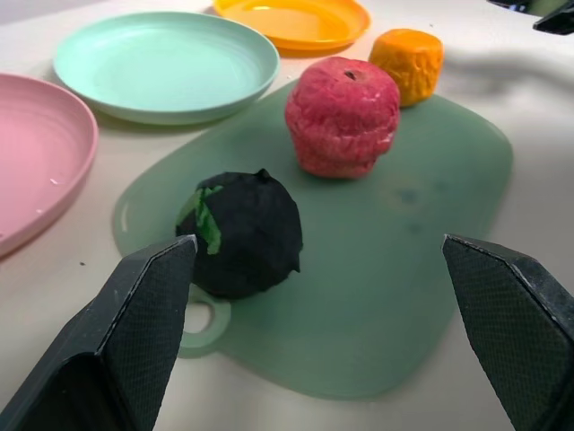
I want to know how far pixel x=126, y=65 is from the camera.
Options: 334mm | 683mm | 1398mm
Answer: 334mm
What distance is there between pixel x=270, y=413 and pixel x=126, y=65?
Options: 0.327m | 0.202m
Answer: 0.327m
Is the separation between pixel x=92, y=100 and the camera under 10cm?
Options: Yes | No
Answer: No
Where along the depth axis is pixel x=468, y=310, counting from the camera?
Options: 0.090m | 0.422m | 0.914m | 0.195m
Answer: 0.090m
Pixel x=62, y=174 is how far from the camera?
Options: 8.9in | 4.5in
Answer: 8.9in
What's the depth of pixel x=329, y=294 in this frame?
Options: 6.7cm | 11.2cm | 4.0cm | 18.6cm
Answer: 18.6cm
